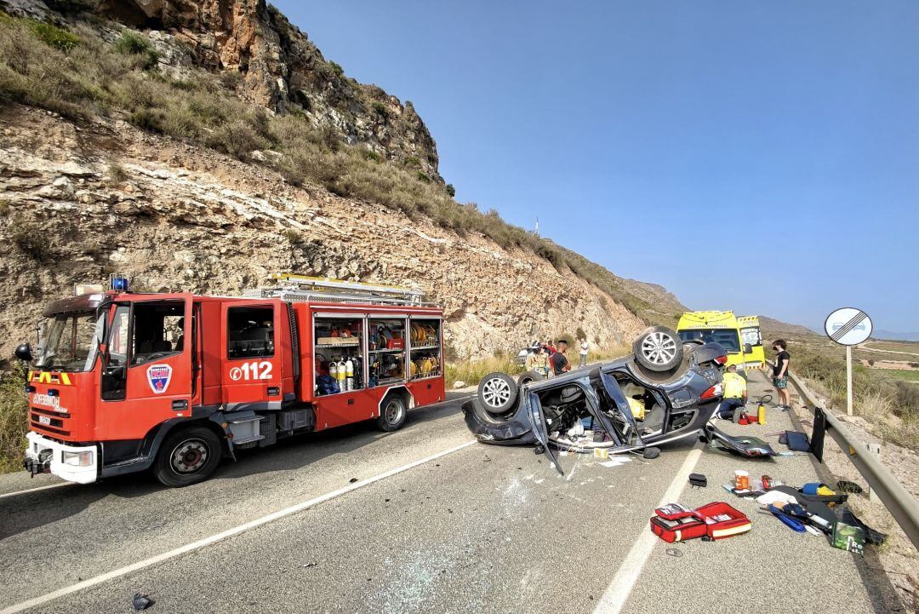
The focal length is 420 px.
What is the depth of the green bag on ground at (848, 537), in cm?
347.9
